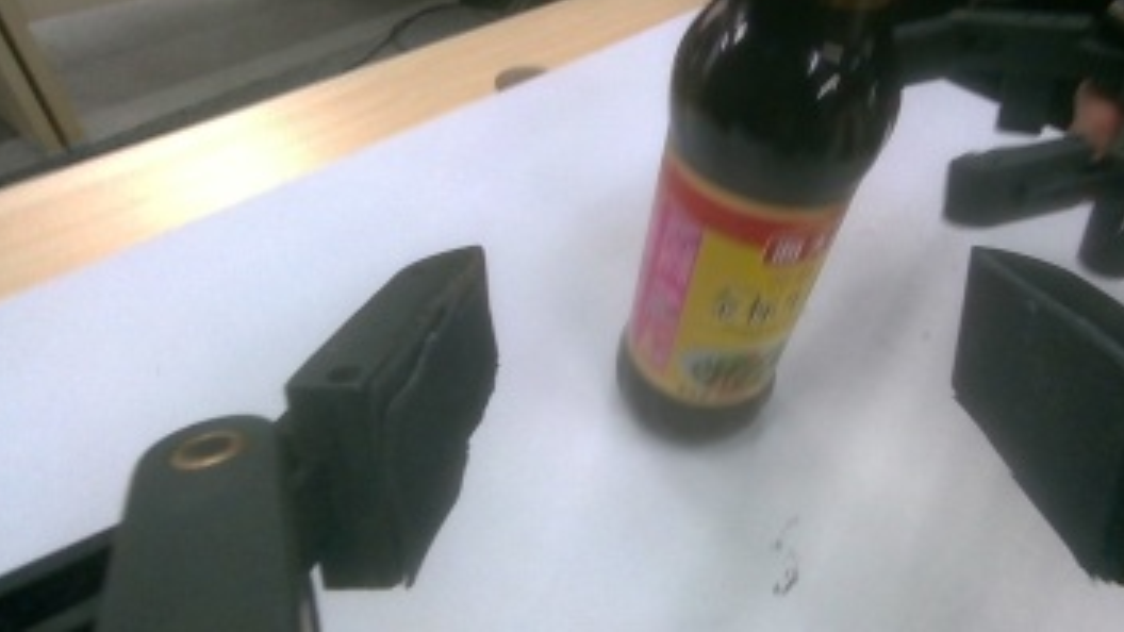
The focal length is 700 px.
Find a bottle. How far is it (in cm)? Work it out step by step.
Pixel: (764, 186)
Endpoints: (670, 114), (878, 151)
Apparent span = sqrt((878 - 670)^2 + (151 - 114)^2) = 211 px
Actual span: about 5.8 cm
Depth = focal length * actual span / apparent span = 700 * 5.8 / 211 = 19.2 cm
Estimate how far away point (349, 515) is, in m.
0.064
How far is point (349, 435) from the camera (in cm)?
6.2
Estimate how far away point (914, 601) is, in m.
0.254
